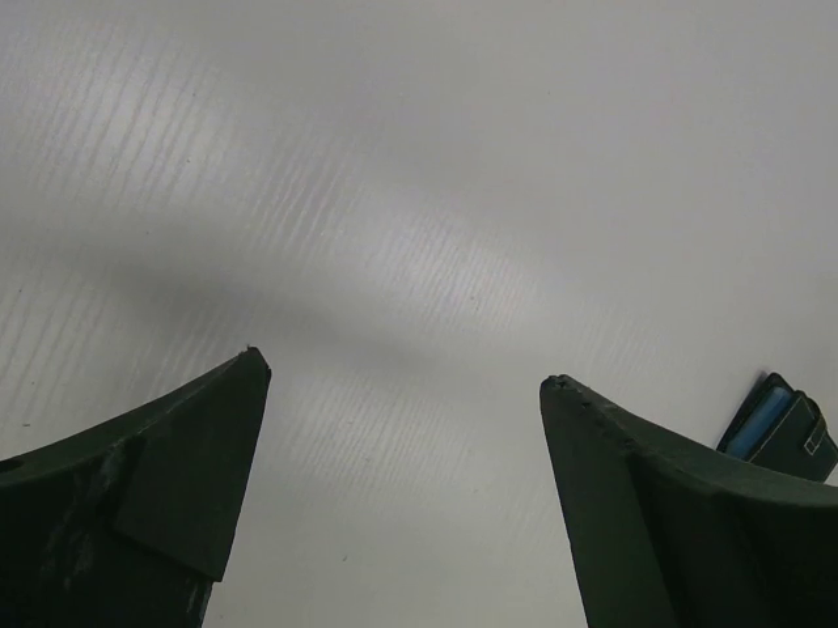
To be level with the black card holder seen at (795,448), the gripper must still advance 0.08 m.
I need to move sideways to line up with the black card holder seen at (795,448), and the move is 0.27 m to the right.
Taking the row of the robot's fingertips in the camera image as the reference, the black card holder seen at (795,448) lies below it.
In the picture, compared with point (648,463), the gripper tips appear higher.
